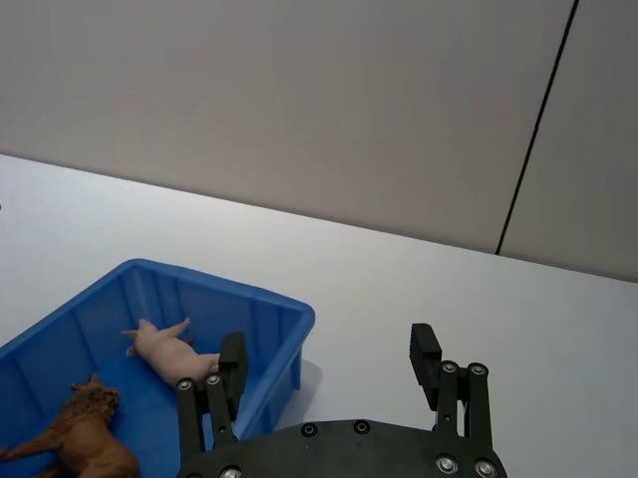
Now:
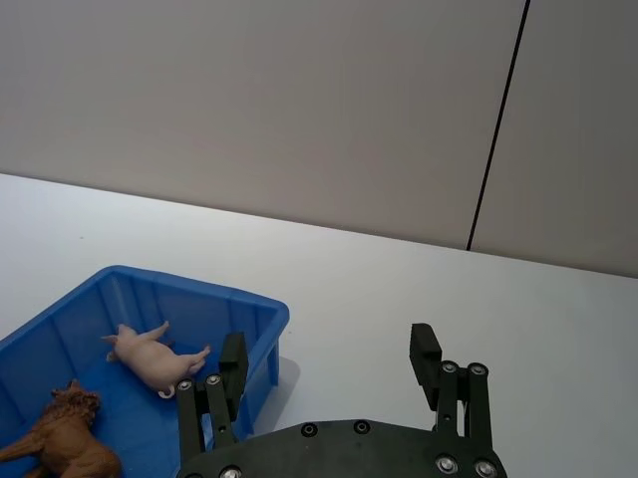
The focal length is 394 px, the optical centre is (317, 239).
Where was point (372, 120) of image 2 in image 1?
[402, 117]
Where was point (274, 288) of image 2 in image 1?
[296, 287]
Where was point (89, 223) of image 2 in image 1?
[111, 214]
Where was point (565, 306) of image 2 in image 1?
[603, 318]
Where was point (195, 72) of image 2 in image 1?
[222, 63]
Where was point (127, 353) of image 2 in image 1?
[147, 349]
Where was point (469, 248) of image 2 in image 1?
[498, 252]
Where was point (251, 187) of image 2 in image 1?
[274, 183]
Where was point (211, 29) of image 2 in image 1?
[240, 20]
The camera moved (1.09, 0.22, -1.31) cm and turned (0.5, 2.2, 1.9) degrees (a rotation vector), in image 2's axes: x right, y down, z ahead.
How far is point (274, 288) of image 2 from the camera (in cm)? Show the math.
Match in image 1: (296, 287)
Lens distortion: small
Corrected for the turn = (296, 287) rotated by (-0.5, -2.2, -1.9) degrees = (282, 292)
Disparity in x = 282 - 274 = 8 px, too small to triangulate
Estimated depth ≈ 44.6 cm
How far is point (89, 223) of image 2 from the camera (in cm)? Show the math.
Match in image 1: (111, 214)
Lens distortion: small
Corrected for the turn = (111, 214) rotated by (-0.5, -2.2, -1.9) degrees = (91, 224)
Disparity in x = 91 - 89 = 2 px, too small to triangulate
Estimated depth ≈ 55.8 cm
